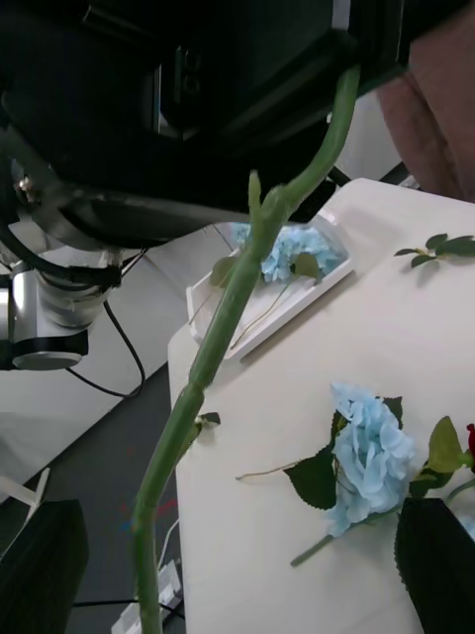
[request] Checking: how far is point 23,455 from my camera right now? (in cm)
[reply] About 302.7 cm.
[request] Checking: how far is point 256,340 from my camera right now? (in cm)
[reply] About 79.5 cm.
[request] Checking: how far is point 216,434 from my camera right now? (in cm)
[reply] About 73.5 cm.
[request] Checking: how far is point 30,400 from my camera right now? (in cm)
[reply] About 280.3 cm.
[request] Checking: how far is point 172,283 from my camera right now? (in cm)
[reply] About 256.2 cm.
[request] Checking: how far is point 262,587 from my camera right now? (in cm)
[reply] About 47.0 cm.
